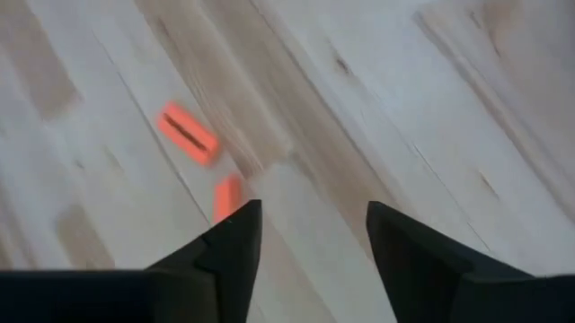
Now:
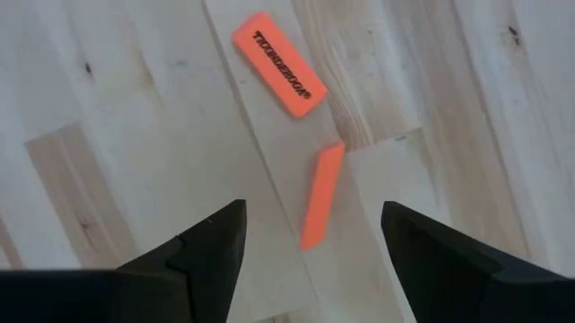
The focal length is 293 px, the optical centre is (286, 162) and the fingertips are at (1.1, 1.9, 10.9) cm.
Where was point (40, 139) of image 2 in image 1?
[57, 217]
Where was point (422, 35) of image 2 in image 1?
[278, 84]
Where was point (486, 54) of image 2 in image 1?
[325, 82]
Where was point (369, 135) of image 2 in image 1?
[260, 165]
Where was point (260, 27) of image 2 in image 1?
[168, 110]
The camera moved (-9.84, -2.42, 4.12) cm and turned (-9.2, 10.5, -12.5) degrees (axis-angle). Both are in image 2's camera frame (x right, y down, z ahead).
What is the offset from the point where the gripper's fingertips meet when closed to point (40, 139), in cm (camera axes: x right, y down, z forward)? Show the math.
Match in image 1: (57, 217)
Lens distortion: small
Corrected for the turn = (57, 217) rotated by (9.2, -10.5, 12.5) degrees = (-46, 109)
Shift in x = -46 - 40 = -86 px
Pixels from centre = -46 - 286 = -332 px
Depth = (focal length · move right - pixels from centre · move ahead) / shift = (293 · (-9.84) - (-332) · 4.12) / (-86) = (-2883.12 - (-1367.84)) / (-86) = -1515.28 / (-86) = 17.6 cm
Right of the camera ≈ -15.0 cm
Down from the camera ≈ -1.4 cm
From the fingertips = (right, down, depth) - fingertips = (-15.0, -1.4, 17.6) - (1.1, 1.9, 10.9) = (-16.1, -3.3, 6.7) cm
Between the fingers? no
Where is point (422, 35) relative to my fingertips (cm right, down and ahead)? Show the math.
Match in image 1: (278, 84)
Lens distortion: small
Corrected for the turn = (278, 84) rotated by (9.2, -10.5, 12.5) degrees = (246, 23)
Shift in x = 246 - 422 = -176 px
Pixels from centre = 246 - 286 = -40 px
Depth = (focal length · move right - pixels from centre · move ahead) / shift = (293 · (-9.84) - (-40) · 4.12) / (-176) = (-2883.12 - (-164.8)) / (-176) = -2718.32 / (-176) = 15.4 cm
Right of the camera = (x - centre x) · depth / focal length = (422 - 286) · 15.4 / 293 = 7.1 cm
Down from the camera = (y - centre y) · depth / focal length = (35 - 162) · 15.4 / 293 = -6.7 cm
From the fingertips = (right, down, depth) - fingertips = (7.1, -6.7, 15.4) - (1.1, 1.9, 10.9) = (6.0, -8.6, 4.5) cm
Between the fingers? no
